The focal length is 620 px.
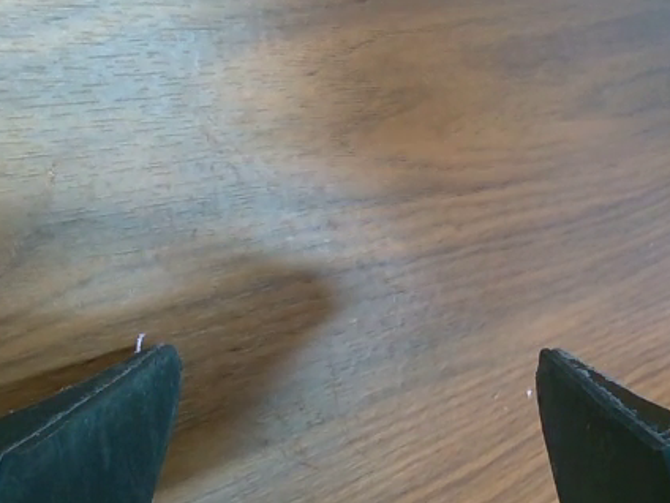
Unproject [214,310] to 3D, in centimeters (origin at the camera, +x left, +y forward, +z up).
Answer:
(3.1, 16.4, -1.6)

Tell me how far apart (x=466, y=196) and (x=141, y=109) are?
0.105 m

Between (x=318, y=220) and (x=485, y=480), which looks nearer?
(x=318, y=220)

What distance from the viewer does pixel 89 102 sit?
145mm

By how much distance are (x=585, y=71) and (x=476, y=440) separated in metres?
0.143

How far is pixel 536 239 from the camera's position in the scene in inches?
8.70

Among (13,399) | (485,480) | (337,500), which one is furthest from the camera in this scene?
(485,480)

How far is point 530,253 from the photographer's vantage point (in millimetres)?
220

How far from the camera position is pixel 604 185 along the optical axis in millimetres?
237

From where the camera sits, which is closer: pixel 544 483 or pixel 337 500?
pixel 337 500

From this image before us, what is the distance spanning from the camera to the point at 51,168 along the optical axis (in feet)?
0.468

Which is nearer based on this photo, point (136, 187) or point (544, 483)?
point (136, 187)

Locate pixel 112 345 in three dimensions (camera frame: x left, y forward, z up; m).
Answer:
(0.053, 0.153, -0.023)

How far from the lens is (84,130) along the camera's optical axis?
0.476 ft

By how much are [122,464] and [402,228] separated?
0.105 metres

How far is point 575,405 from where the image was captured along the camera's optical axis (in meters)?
0.114

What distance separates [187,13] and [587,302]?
18.0 centimetres

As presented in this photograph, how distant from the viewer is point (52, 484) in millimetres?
95

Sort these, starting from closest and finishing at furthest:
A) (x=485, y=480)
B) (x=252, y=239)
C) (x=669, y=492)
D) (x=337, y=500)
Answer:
(x=669, y=492) → (x=252, y=239) → (x=337, y=500) → (x=485, y=480)

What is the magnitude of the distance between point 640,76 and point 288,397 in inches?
7.46

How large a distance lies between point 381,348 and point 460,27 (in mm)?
105

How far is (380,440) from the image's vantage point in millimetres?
196

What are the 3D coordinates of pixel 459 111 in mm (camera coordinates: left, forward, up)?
(-40, 197, 45)
